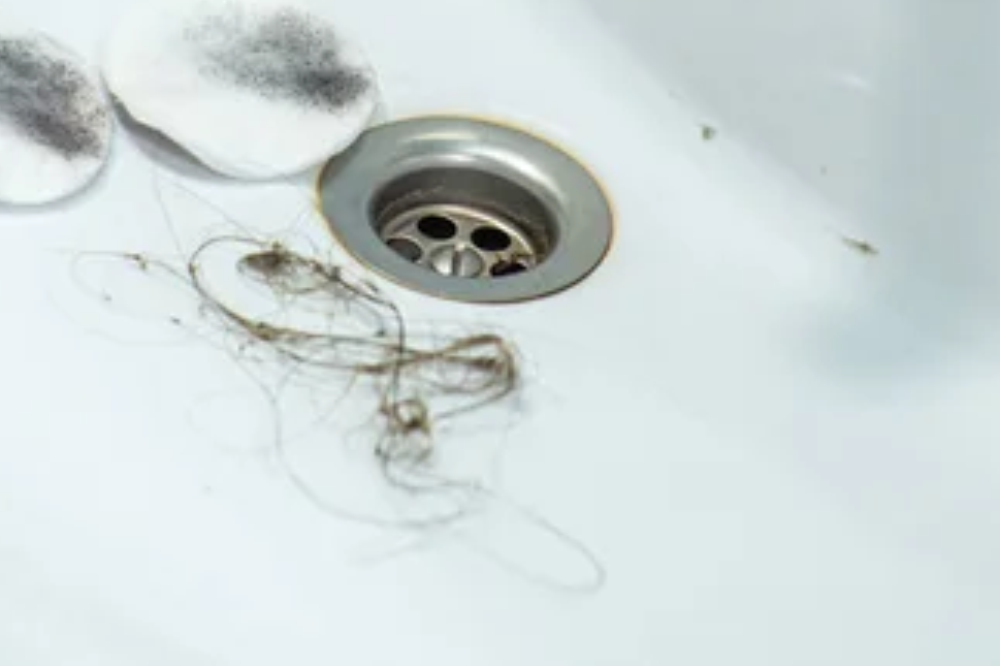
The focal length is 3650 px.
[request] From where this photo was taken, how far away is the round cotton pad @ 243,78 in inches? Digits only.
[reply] 29.7
